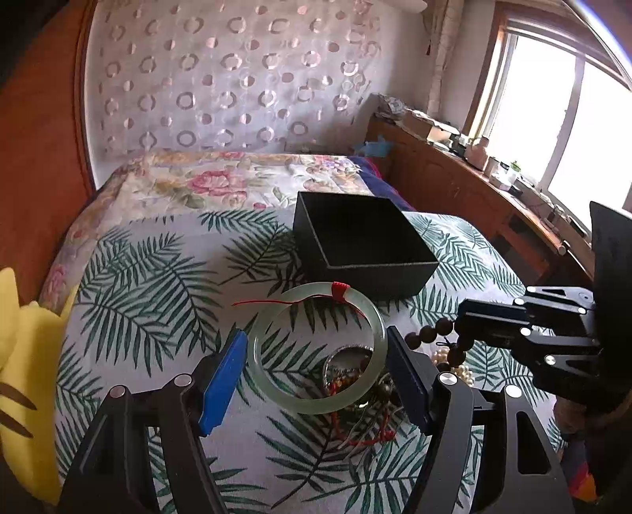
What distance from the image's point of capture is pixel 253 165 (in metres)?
1.126

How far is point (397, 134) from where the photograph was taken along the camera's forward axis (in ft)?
5.467

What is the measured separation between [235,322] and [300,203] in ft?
0.476

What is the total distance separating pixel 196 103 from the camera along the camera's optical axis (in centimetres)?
135.9

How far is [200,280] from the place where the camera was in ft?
0.753

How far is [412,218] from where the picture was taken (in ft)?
1.323

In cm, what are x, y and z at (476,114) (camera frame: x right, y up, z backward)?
(127.3, 122.9, -131.7)

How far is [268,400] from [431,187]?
169.7cm

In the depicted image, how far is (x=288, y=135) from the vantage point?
184.3 centimetres

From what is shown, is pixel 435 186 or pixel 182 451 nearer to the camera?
pixel 182 451

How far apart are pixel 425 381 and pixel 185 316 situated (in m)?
0.202

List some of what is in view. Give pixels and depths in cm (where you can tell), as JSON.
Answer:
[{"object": "window", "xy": [553, 119]}, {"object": "bed", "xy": [166, 277], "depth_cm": 22.1}, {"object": "open black box", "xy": [363, 237], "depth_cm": 31.6}, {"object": "pale green jade bangle", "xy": [320, 348]}, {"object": "floral quilt", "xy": [221, 178], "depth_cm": 97.3}, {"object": "circle-patterned curtain", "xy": [237, 79], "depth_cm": 134.5}]

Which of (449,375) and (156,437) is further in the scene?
(156,437)

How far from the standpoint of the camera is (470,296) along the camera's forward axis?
29.1cm

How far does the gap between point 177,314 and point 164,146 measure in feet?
6.484

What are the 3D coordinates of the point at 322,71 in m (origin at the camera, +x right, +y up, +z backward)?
(0.048, 1.580, -1.475)

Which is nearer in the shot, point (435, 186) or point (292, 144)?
point (435, 186)

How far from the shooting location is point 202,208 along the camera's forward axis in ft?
2.552
